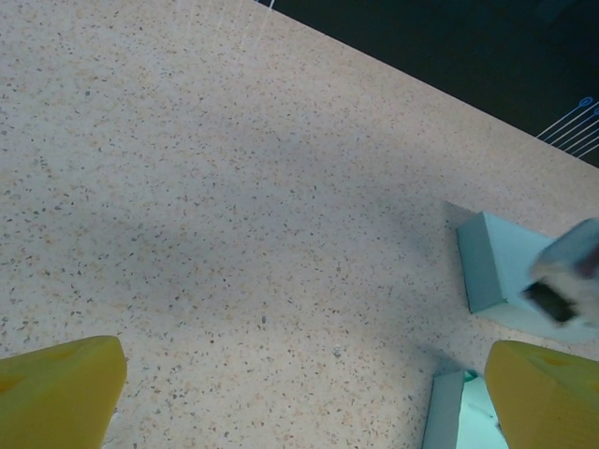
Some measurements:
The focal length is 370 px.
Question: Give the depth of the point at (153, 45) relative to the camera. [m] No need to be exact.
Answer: The camera is 0.35 meters from the point at (153, 45).

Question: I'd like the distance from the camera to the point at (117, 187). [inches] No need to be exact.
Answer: Roughly 11 inches.

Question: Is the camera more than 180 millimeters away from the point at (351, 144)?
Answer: Yes.

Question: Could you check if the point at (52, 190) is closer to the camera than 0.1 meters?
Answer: No.

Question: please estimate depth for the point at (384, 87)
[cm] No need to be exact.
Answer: 50 centimeters from the camera.

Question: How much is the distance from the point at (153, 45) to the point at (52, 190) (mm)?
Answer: Around 186 millimeters, point to point.

